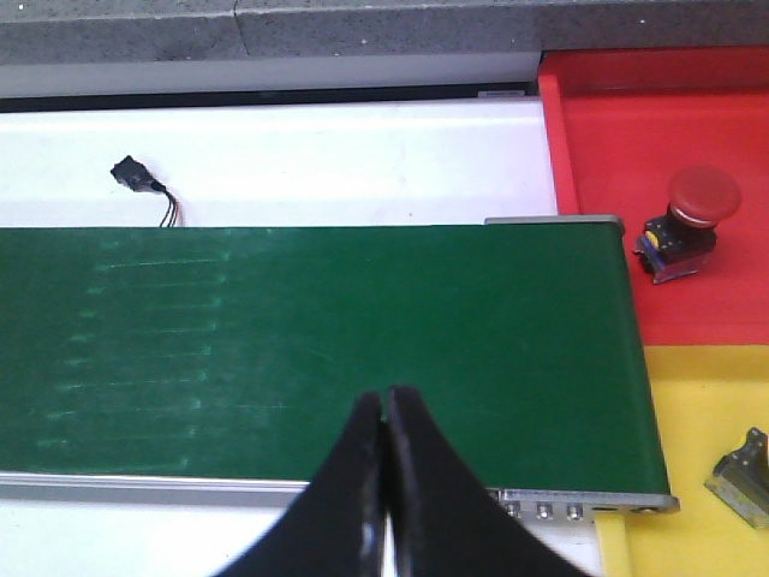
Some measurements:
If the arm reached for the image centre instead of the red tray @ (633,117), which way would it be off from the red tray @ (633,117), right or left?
left
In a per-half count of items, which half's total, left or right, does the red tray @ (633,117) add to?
right
